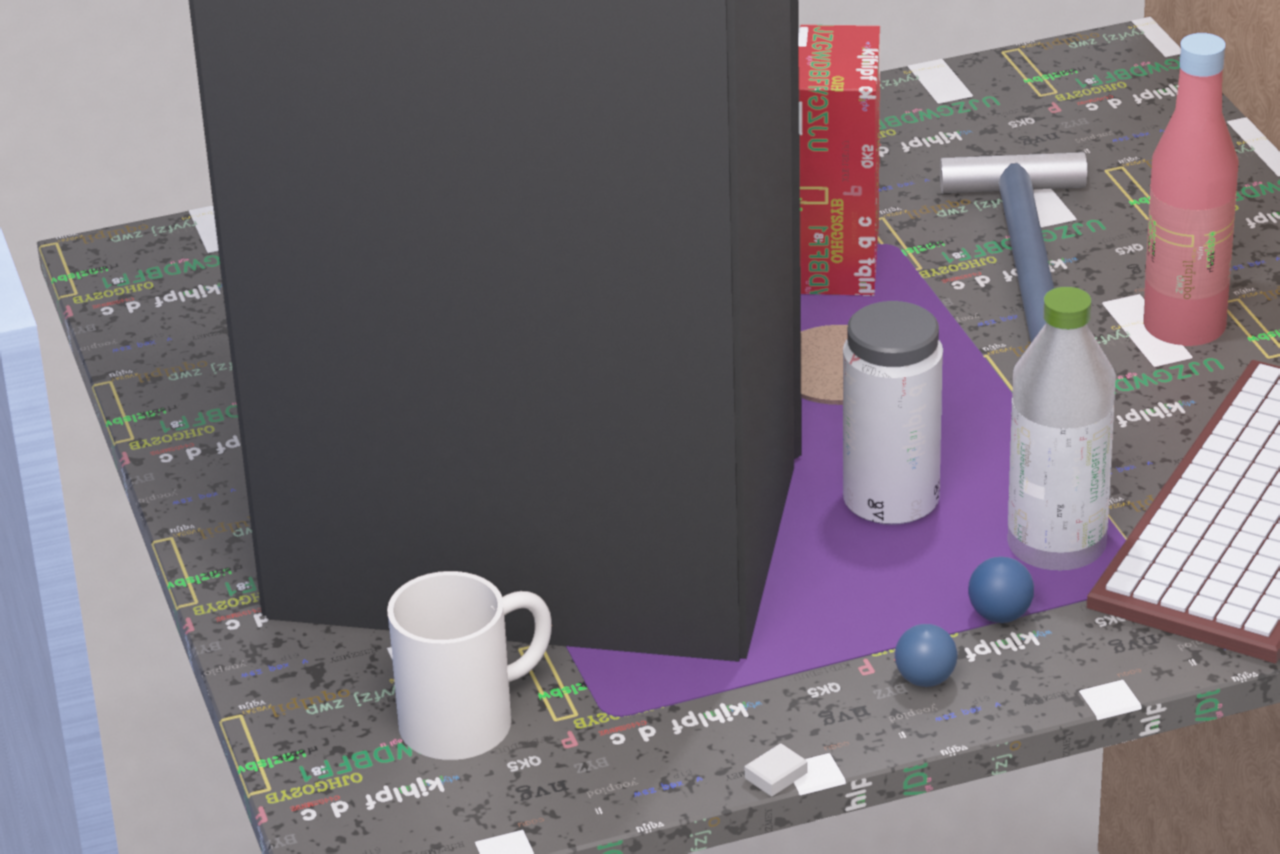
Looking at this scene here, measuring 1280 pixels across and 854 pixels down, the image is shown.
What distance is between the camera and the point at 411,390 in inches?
87.71

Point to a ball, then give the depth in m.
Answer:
(1001, 589), 2.303 m

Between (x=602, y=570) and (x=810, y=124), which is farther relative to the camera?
(x=810, y=124)

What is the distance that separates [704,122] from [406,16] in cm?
18.2

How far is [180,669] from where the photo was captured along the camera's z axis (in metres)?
3.81

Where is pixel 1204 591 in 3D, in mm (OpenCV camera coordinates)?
(365, 106, 2325)

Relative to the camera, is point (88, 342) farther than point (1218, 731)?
No

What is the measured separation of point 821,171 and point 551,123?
0.53 meters

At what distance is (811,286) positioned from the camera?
8.687ft

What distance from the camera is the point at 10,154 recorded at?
468.5cm

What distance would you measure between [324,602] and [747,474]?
0.991 feet

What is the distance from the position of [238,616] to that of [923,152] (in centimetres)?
74.5

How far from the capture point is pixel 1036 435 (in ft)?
7.61

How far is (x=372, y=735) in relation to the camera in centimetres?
226.1

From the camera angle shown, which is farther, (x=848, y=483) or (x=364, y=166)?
(x=848, y=483)

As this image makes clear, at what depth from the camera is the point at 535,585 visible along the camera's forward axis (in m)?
2.30

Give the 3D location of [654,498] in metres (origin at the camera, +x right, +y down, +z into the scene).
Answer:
(0.009, 0.045, 2.242)

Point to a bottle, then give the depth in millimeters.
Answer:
(1192, 206), 2517 millimeters

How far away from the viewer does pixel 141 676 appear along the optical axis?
3.80 m
